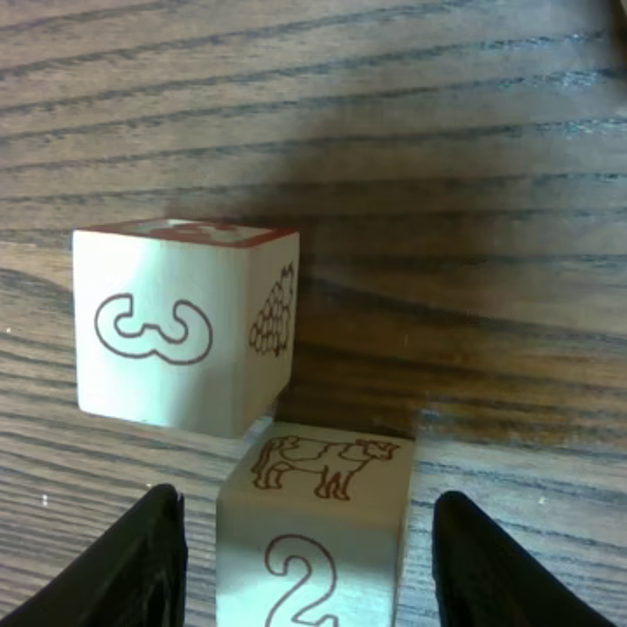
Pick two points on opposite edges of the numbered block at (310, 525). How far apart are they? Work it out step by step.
Real size ≈ 3.1 cm
Edge pixels: (218, 525), (406, 525)
Apparent size = 406 - 218 = 188 px
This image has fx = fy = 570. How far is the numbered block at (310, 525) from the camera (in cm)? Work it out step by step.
Distance from the camera = focal length * real size / apparent size = 570 * 3.1 / 188 = 9.4 cm
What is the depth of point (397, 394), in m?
0.113
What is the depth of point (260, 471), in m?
0.099
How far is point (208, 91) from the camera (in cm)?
10.9
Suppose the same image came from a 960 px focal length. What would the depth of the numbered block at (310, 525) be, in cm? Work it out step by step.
Distance from the camera = focal length * real size / apparent size = 960 * 3.1 / 188 = 15.8 cm
